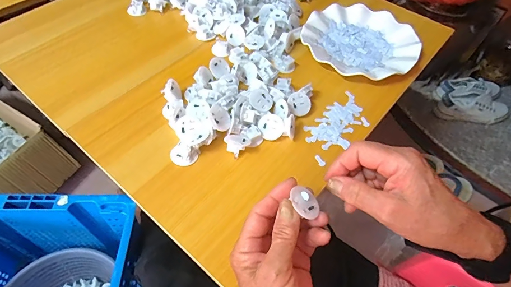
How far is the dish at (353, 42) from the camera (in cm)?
52.0
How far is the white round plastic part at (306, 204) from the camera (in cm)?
29.0
